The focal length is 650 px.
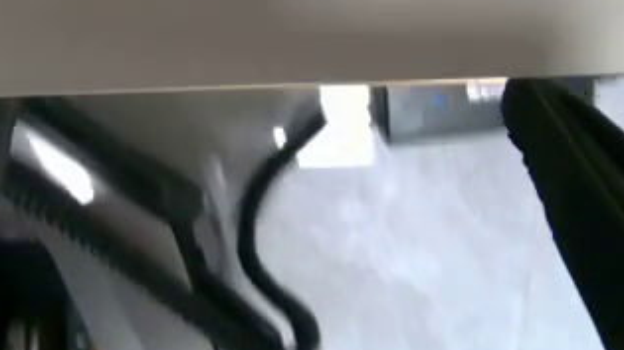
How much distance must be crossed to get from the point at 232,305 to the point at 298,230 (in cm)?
26.5

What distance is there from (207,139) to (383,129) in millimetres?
189

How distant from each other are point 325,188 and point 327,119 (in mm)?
87

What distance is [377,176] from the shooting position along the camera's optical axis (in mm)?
748

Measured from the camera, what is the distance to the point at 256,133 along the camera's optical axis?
2.301ft

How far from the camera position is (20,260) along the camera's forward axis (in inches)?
17.77

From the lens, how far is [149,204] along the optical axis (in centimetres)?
45.5

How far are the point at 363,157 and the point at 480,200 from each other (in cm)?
14.8

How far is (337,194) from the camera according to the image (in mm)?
753

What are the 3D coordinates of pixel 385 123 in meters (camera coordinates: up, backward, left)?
(0.056, -0.699, -0.074)

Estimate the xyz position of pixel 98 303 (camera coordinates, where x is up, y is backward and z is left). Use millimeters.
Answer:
(-96, -474, 160)

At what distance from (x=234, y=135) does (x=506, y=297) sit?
400 millimetres

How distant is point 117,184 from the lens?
44.2 centimetres

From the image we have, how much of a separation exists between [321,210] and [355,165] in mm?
69

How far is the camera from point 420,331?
86.7cm

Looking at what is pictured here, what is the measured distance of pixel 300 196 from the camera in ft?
2.458

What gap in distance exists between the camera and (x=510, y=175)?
76.8cm

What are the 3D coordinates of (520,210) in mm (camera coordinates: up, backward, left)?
(-38, -791, -233)
